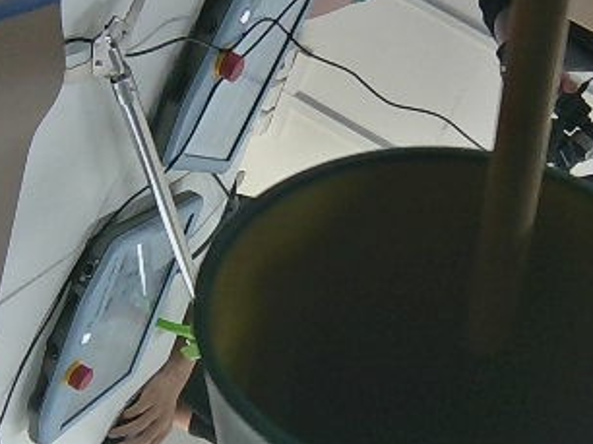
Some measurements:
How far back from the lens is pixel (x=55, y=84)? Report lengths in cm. It's roughly 50.3 cm from the lens.
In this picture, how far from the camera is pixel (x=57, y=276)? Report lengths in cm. 92.5 cm, roughly.
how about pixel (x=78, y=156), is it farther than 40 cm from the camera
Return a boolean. True
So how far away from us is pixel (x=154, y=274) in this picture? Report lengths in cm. The depth is 111.3 cm.
